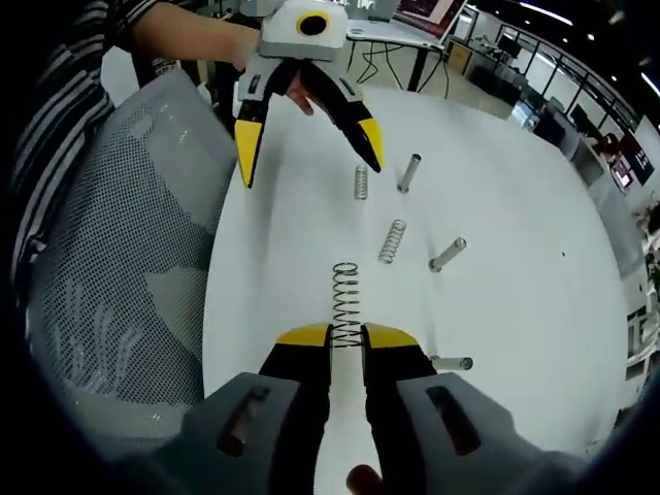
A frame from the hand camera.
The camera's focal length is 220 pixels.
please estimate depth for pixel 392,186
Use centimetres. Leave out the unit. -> 30.0
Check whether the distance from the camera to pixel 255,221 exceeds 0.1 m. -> Yes.
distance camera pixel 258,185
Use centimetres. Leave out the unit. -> 27.3
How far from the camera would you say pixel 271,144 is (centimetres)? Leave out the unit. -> 32.2
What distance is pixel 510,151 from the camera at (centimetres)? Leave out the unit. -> 47.0
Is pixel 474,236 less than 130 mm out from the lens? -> No.
